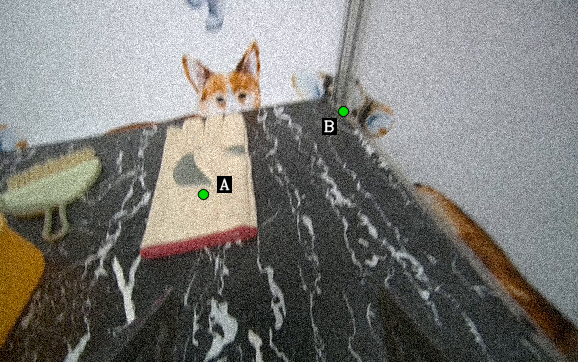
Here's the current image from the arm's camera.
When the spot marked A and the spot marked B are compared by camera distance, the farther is the spot marked B.
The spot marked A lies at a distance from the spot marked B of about 12.4 inches.
